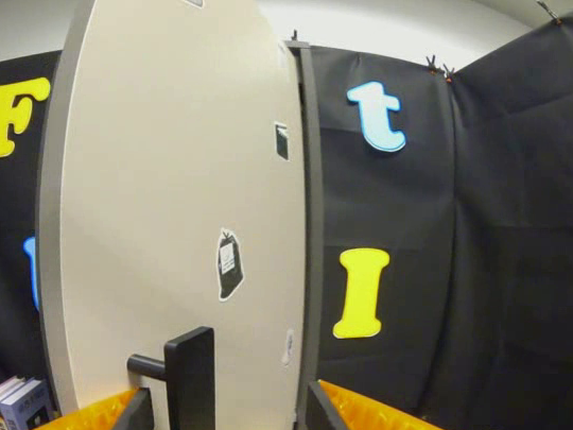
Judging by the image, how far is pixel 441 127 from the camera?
1089 mm

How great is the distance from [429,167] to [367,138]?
0.234 metres

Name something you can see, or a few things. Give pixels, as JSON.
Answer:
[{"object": "shoe cabinet door", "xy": [166, 220]}]

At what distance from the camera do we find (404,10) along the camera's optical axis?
1.165m

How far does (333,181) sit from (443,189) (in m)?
0.383

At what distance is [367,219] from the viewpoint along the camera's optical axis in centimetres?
104.3

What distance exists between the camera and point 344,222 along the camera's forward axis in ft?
3.393

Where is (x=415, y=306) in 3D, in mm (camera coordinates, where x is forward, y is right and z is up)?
(1044, 429, -325)

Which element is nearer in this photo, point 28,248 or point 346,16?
point 28,248

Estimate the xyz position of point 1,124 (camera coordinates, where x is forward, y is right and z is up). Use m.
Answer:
(0.748, -0.824, 0.341)

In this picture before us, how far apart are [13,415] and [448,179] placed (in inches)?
54.15

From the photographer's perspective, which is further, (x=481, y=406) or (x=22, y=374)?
(x=481, y=406)

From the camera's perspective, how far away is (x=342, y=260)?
1027 millimetres

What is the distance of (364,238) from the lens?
1.039 metres

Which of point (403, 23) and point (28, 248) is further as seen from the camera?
point (403, 23)

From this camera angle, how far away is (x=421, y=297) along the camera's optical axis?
1048 mm

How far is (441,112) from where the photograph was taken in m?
1.090

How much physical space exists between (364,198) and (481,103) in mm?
560
